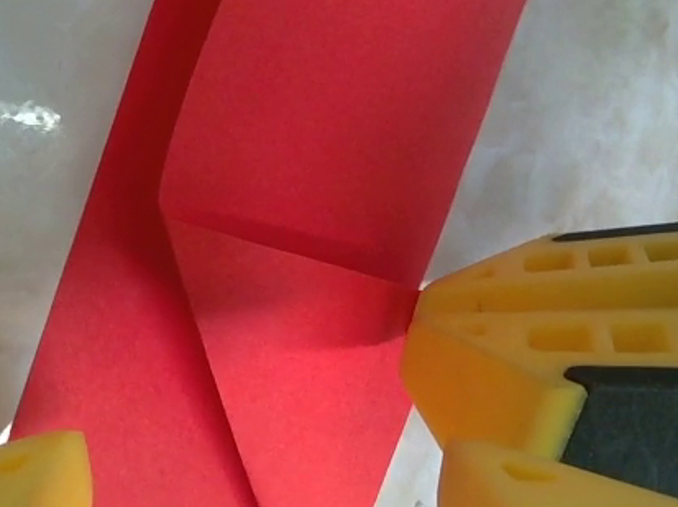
how much left or right till im lined up with the point near (307, 322)
0.9 cm right
In the approach direction, what's the distance between the fingertips and the point near (307, 322)?
(A) 4.7 cm
(B) 2.5 cm
(A) 4.7 cm
